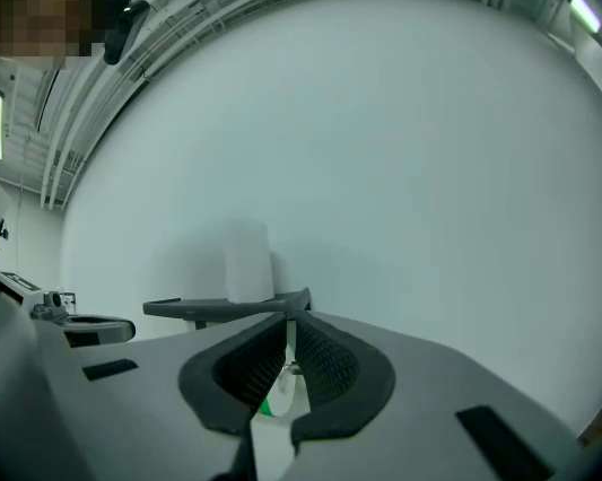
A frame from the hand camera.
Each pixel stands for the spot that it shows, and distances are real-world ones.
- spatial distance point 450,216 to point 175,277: 527 millimetres
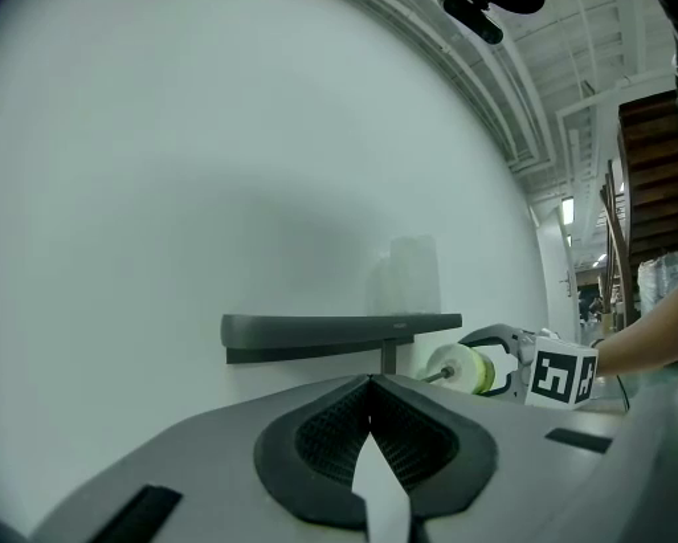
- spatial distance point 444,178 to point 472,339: 466 millimetres
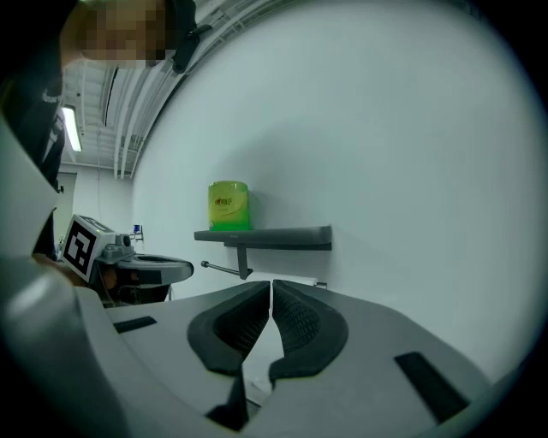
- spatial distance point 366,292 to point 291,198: 239 millimetres
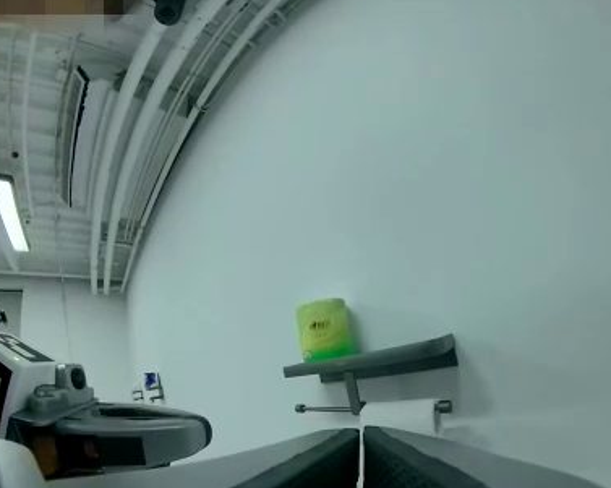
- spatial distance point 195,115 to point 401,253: 1654 millimetres
